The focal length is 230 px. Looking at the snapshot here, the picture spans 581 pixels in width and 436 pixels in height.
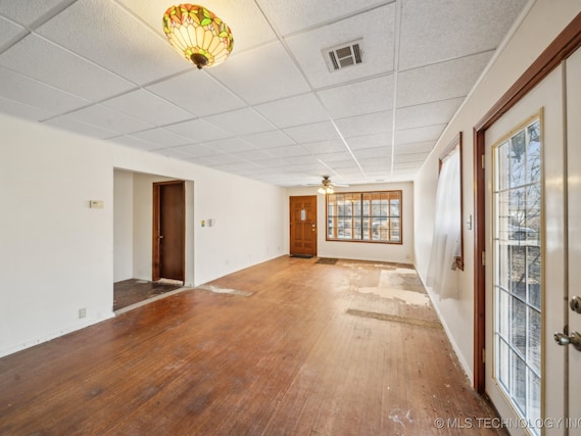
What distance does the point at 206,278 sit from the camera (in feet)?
16.2

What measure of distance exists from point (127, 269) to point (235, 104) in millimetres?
4887

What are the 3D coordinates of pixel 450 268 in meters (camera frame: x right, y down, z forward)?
(1.69, 0.53, 2.37)

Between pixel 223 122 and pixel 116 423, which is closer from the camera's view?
pixel 116 423

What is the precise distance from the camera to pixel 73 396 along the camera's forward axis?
6.06 ft

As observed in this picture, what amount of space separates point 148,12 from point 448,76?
2005 mm

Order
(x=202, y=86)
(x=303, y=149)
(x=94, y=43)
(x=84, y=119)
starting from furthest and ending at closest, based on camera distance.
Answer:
(x=303, y=149) > (x=84, y=119) > (x=202, y=86) > (x=94, y=43)

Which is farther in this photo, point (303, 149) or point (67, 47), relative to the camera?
point (303, 149)

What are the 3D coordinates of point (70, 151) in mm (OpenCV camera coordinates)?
(-2758, -835, 2897)

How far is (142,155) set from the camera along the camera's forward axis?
374 centimetres

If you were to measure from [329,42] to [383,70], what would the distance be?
51 centimetres

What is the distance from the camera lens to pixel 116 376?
2.08 metres

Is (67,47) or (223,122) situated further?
(223,122)

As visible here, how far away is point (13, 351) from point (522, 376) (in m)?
4.46

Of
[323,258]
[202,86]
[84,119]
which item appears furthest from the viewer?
[323,258]

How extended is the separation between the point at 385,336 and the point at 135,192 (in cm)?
561

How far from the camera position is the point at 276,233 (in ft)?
26.1

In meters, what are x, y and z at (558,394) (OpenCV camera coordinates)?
(1.19, 0.78, 0.99)

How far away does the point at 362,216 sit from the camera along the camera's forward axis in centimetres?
741

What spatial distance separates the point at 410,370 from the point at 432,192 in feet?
8.70

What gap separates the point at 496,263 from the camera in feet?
5.24

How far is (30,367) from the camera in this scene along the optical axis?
222 cm

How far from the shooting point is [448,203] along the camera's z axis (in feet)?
8.32
